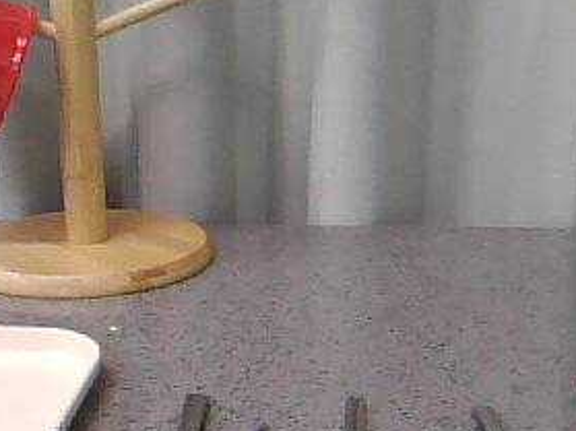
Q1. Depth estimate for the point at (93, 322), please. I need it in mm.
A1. Around 501 millimetres.

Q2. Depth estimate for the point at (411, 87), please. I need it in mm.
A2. Around 665 millimetres.

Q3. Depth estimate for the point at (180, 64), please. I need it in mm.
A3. Around 659 millimetres.

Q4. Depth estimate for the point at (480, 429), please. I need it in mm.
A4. Around 395 millimetres.

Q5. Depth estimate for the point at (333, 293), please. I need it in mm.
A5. Around 546 millimetres.

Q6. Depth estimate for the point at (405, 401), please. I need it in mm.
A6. Around 418 millimetres.

